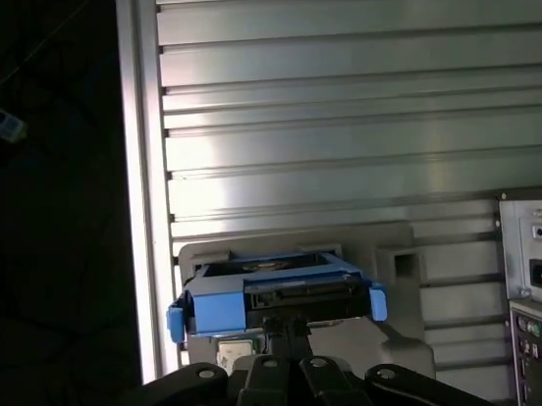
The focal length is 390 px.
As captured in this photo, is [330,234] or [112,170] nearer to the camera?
[330,234]

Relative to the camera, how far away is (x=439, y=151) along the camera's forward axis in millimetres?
368

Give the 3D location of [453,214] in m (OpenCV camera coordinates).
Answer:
(0.171, 0.011, 0.369)

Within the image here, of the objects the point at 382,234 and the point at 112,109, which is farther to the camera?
the point at 112,109

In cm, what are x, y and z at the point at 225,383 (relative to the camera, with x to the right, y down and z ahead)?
(-1.3, 5.0, 10.7)

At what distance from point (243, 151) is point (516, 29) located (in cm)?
28.8

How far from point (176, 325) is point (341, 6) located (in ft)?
1.049

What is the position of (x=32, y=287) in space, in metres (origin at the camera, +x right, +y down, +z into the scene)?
(-0.697, 0.249, 1.106)

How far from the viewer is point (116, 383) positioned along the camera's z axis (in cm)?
113.9

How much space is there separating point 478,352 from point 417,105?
239mm

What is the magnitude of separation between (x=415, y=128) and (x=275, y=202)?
149 millimetres

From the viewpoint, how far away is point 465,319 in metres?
0.370

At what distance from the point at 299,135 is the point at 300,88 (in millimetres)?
44

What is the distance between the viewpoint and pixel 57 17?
3.702ft

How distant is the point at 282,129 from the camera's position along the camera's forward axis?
1.177 ft

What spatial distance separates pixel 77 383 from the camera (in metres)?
1.128

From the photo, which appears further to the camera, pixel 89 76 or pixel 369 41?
pixel 89 76

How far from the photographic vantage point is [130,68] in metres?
0.348

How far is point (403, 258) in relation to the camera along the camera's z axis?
0.335 m

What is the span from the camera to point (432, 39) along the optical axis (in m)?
0.368

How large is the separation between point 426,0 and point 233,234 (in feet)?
0.944
